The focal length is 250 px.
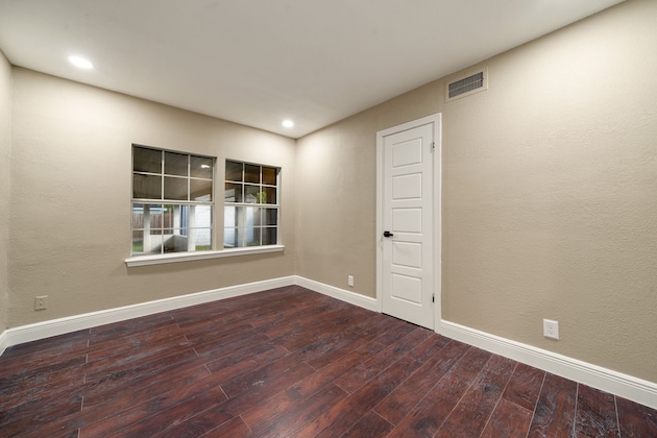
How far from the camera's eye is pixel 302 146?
176 inches

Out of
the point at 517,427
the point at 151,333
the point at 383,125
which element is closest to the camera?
the point at 517,427

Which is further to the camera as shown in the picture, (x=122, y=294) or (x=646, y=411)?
(x=122, y=294)

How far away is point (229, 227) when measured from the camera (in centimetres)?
393

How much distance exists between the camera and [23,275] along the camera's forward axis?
247cm

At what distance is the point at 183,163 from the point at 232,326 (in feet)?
7.69

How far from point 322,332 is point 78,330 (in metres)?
2.60

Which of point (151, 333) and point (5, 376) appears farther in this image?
point (151, 333)

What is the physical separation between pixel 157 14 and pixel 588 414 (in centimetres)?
393

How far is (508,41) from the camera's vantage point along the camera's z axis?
2101mm

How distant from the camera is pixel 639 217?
5.44 ft

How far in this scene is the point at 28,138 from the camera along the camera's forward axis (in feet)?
8.19

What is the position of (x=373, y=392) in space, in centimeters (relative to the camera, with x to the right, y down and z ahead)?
(31, 119, 171)

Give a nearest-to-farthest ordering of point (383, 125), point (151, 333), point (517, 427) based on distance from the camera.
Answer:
1. point (517, 427)
2. point (151, 333)
3. point (383, 125)

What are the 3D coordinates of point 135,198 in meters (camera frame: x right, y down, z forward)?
(-2.41, -0.25, 3.15)

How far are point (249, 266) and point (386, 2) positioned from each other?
11.7ft

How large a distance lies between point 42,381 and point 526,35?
15.0ft

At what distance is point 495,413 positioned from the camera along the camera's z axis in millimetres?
1523

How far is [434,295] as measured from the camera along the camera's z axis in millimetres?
2633

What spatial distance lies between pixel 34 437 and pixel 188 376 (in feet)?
2.48

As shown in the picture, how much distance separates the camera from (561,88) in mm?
1950

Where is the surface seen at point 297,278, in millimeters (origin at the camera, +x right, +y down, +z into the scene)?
(-544, 1073, 4472)

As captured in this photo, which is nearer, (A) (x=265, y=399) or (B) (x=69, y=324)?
(A) (x=265, y=399)
